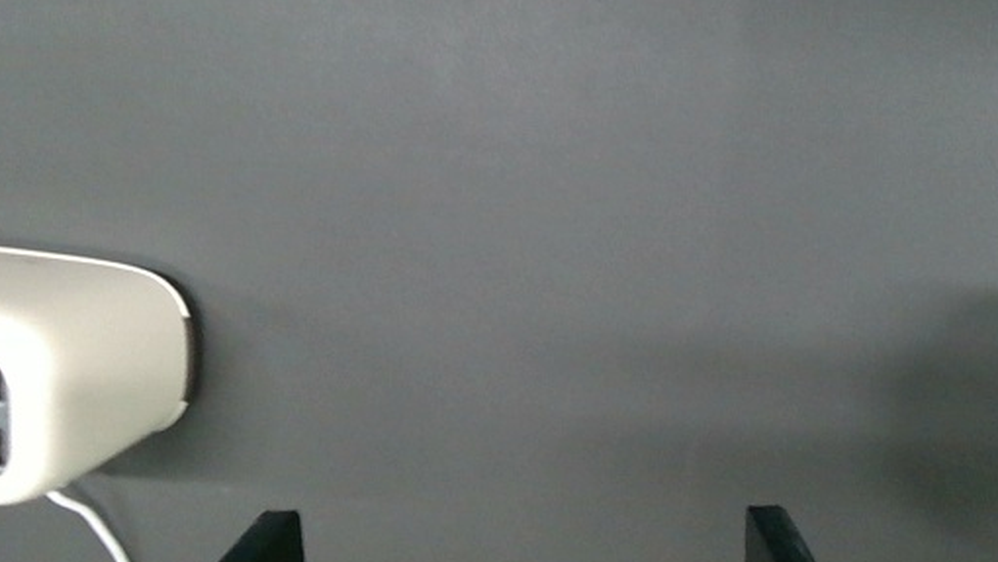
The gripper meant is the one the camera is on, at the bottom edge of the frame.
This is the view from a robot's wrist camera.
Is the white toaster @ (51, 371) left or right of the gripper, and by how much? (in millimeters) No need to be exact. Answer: Should be 304 mm to the left.
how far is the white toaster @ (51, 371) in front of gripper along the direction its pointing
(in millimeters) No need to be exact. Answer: 284 mm along the approach axis.
